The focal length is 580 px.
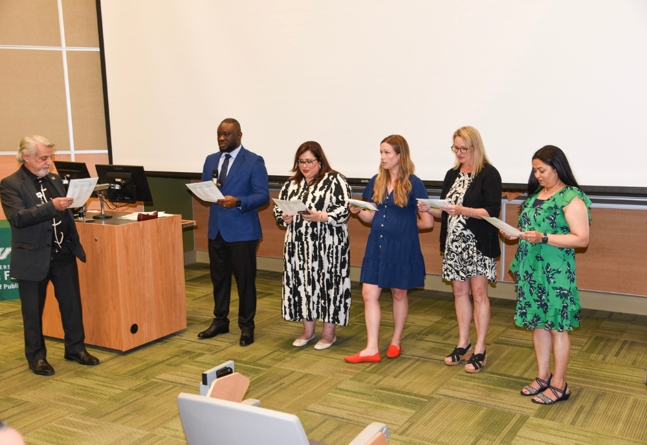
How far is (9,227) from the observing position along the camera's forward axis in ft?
18.7

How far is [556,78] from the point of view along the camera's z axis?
3891 mm

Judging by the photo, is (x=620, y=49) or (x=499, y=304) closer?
(x=620, y=49)

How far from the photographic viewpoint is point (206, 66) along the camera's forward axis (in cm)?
545

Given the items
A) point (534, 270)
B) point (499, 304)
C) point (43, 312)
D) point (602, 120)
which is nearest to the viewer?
point (534, 270)

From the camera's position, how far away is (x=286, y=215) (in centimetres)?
407

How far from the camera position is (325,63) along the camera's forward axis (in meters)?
4.79

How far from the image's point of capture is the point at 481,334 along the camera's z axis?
3734 mm

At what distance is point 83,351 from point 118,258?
70 centimetres

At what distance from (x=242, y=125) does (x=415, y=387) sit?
2957mm

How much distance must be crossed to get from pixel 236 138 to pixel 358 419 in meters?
2.14

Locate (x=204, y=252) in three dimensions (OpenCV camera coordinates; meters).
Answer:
(-1.51, 0.38, 7.31)

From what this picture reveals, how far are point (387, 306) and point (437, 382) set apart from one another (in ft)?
6.11

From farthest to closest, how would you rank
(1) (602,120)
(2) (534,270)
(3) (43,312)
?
(3) (43,312) > (1) (602,120) > (2) (534,270)

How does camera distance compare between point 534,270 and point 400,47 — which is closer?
point 534,270

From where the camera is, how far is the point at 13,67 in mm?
5855

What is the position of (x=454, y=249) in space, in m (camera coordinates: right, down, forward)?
(0.83, 0.17, 3.65)

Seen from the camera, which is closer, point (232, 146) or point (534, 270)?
point (534, 270)

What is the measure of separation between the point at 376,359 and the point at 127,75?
397 cm

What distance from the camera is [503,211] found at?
215 inches

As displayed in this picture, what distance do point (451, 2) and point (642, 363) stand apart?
2840 millimetres

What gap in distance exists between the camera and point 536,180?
3150mm

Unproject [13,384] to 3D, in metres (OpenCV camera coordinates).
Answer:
(-1.99, 1.04, 3.70)
